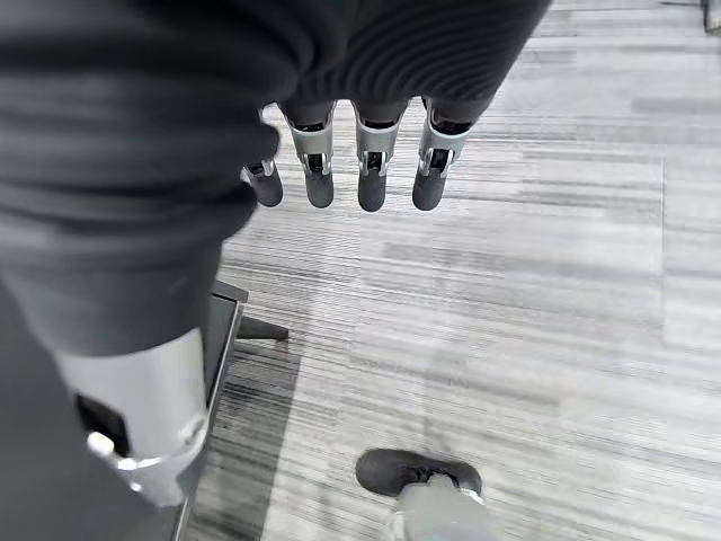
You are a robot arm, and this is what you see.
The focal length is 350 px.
Between the point at <401, 68> and the point at <481, 396>, the lens is nearest to the point at <401, 68>.
Measured from the camera, the closer of the point at <564, 319> and the point at <264, 125> is the point at <264, 125>.
Of the point at <631, 361> and the point at <471, 180>, the one in front from the camera's view is the point at <631, 361>.
The point at <488, 278> sits 0.568 m from the camera.
